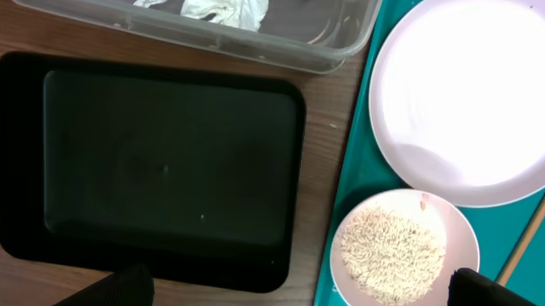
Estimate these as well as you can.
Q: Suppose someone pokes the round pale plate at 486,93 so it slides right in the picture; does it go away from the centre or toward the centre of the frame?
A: away from the centre
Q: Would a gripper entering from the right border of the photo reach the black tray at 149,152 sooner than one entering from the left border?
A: no
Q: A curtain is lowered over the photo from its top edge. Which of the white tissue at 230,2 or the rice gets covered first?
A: the white tissue
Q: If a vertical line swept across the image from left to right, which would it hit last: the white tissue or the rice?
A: the rice
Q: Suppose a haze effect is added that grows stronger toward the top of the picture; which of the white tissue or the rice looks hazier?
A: the white tissue
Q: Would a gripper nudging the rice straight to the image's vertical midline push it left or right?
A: left
